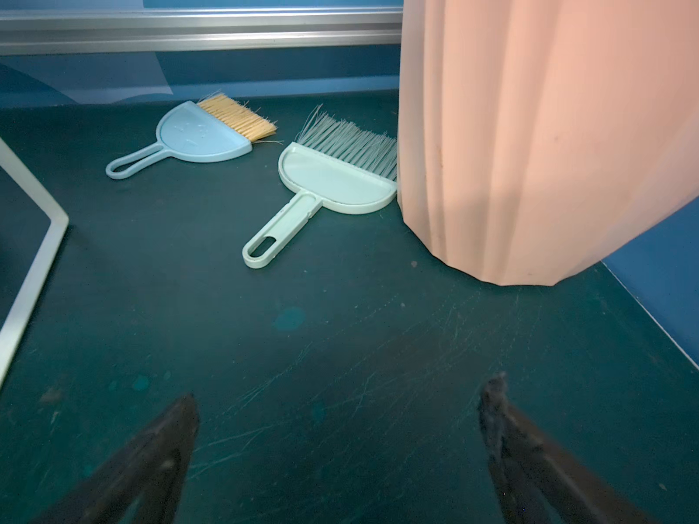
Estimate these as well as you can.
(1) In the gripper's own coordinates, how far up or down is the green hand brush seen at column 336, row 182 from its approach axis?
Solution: 2.0 cm up
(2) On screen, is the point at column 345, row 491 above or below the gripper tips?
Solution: below
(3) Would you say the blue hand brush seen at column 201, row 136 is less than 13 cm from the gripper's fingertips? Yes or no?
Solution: no
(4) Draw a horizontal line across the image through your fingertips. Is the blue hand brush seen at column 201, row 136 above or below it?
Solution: above
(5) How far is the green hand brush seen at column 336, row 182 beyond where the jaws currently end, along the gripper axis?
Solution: 19.9 cm
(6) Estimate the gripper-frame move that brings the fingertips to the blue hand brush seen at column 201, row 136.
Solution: 13.9 cm left, 5.0 cm up, 25.7 cm forward
